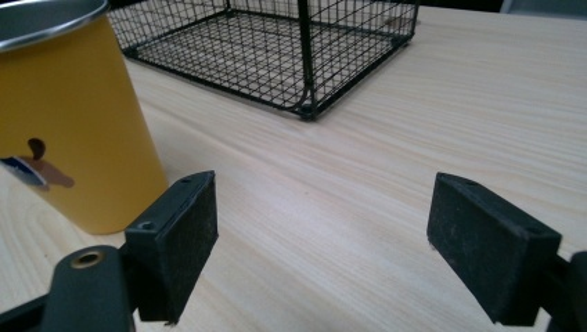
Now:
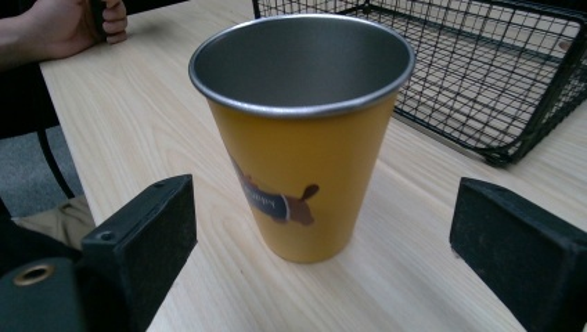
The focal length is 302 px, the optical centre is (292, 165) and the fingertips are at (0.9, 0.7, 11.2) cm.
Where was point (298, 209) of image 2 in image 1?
[45, 170]
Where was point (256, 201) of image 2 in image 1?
[11, 172]
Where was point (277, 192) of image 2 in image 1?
[10, 155]
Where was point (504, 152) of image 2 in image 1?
[303, 105]
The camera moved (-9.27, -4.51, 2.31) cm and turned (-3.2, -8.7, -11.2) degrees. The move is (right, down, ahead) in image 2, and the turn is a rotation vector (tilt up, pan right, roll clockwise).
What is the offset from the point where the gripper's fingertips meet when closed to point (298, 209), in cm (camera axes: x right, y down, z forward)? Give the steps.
Same point in image 1: (45, 170)
Lens distortion: small
Without the rotation = (45, 170) rotated by (3.2, 8.7, 11.2) degrees = (117, 114)
Disparity in x = 117 - 298 = -181 px
Pixels from centre = 117 - 292 = -175 px
Depth = (focal length * move right - pixels from centre * move ahead) / disparity = (302 * (-9.27) - (-175) * 2.31) / (-181) = (-2799.54 - (-404.25)) / (-181) = -2395.29 / (-181) = 13.2 cm
Right of the camera = (x - centre x) * depth / focal length = (298 - 292) * 13.2 / 302 = 0.3 cm
Down from the camera = (y - centre y) * depth / focal length = (209 - 165) * 13.2 / 302 = 1.9 cm
From the fingertips = (right, down, depth) - fingertips = (0.3, 1.9, 13.2) - (0.9, 0.7, 11.2) = (-0.6, 1.2, 2.0) cm
Is that point where the fingertips would close? no
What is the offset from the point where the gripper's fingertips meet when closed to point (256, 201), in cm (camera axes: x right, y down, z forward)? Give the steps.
Same point in image 1: (11, 172)
Lens distortion: small
Without the rotation = (11, 172) rotated by (3.2, 8.7, 11.2) degrees = (90, 111)
Disparity in x = 90 - 256 = -166 px
Pixels from centre = 90 - 292 = -202 px
Depth = (focal length * move right - pixels from centre * move ahead) / disparity = (302 * (-9.27) - (-202) * 2.31) / (-166) = (-2799.54 - (-466.62)) / (-166) = -2332.92 / (-166) = 14.1 cm
Right of the camera = (x - centre x) * depth / focal length = (256 - 292) * 14.1 / 302 = -1.7 cm
Down from the camera = (y - centre y) * depth / focal length = (201 - 165) * 14.1 / 302 = 1.7 cm
From the fingertips = (right, down, depth) - fingertips = (-1.7, 1.7, 14.1) - (0.9, 0.7, 11.2) = (-2.6, 1.0, 2.9) cm
Is that point where the fingertips would close? no
